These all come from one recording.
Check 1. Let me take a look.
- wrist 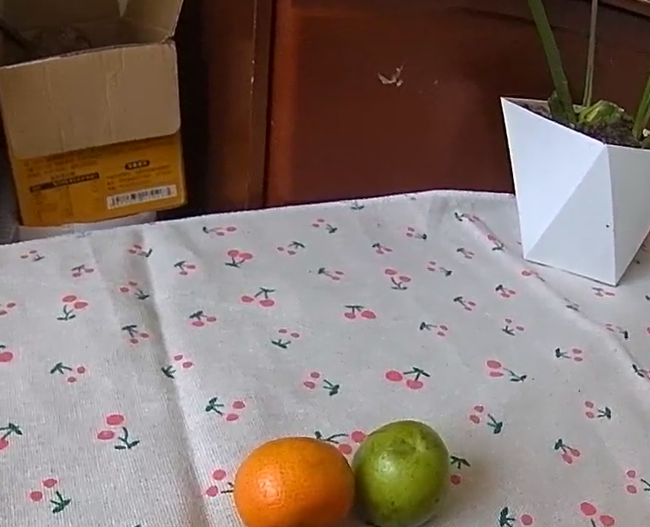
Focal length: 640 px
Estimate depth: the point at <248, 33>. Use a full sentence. The distance from the camera to the point at <248, 33> is 326 mm.
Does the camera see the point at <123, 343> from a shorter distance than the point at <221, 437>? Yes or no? No
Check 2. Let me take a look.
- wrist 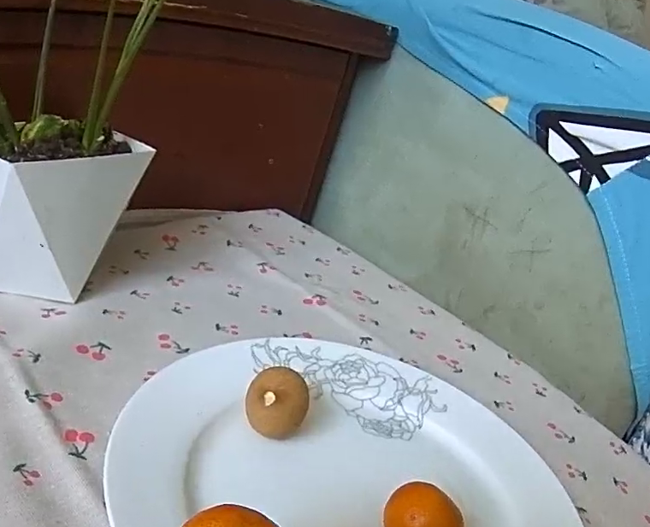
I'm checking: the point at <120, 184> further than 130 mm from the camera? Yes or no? Yes
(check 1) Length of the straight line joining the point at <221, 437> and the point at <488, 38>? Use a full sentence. Between the point at <221, 437> and the point at <488, 38>, the distance is 270 mm.
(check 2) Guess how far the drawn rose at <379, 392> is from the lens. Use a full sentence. Along the camera's viewing axis, the drawn rose at <379, 392> is 306 mm out.
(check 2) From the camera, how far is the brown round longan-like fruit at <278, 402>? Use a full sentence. The brown round longan-like fruit at <278, 402> has a depth from the camera of 251 mm.
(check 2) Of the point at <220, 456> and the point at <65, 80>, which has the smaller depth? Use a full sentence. Of the point at <220, 456> and the point at <65, 80>, the one in front from the camera's view is the point at <220, 456>.
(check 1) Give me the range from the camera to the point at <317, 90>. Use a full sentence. Relative to the camera, the point at <317, 90> sits at a depth of 333 mm.
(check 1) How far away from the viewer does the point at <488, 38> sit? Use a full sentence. The point at <488, 38> lies at roughly 344 mm from the camera.
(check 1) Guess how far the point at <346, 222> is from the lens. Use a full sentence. Relative to the camera, the point at <346, 222> sits at a depth of 352 mm.
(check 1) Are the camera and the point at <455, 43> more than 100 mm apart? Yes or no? Yes
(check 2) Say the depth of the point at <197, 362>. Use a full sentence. From the lens, the point at <197, 362> is about 276 mm away.
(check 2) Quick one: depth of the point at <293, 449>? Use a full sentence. The point at <293, 449> appears at a camera distance of 258 mm.
